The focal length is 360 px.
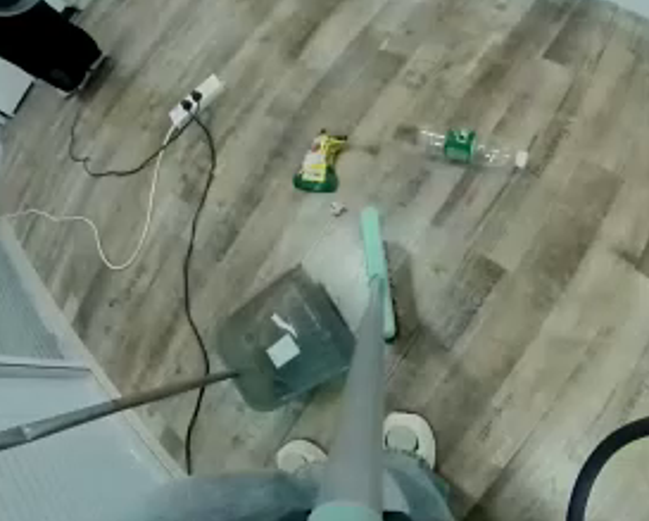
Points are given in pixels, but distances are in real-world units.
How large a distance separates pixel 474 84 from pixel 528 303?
57.0 cm

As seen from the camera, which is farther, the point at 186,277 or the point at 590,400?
the point at 186,277

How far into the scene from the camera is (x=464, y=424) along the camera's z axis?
628mm

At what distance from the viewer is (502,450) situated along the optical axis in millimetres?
583

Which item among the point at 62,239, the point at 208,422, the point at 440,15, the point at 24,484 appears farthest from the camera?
the point at 62,239

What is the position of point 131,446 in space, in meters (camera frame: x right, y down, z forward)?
(-0.550, 0.490, 0.853)

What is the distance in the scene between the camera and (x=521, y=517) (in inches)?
20.61

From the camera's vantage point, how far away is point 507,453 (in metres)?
0.58

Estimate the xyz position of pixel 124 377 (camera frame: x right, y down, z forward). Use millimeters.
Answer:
(-631, 338, 1012)

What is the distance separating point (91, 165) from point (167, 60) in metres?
0.53

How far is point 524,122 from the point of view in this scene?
2.556ft

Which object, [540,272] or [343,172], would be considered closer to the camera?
[540,272]

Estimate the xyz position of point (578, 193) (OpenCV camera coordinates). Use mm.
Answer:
(537, -166, 683)

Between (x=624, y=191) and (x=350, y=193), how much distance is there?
2.036 ft

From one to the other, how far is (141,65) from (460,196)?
5.018 ft

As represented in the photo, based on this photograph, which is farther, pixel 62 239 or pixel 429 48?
pixel 62 239

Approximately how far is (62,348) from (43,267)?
0.52m

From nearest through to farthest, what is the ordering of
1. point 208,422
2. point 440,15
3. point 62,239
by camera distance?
point 208,422
point 440,15
point 62,239

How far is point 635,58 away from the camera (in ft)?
2.38

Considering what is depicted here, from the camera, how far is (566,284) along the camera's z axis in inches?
25.14

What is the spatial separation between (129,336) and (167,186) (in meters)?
0.49

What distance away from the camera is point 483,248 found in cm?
72.5

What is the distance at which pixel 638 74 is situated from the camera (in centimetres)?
71.0
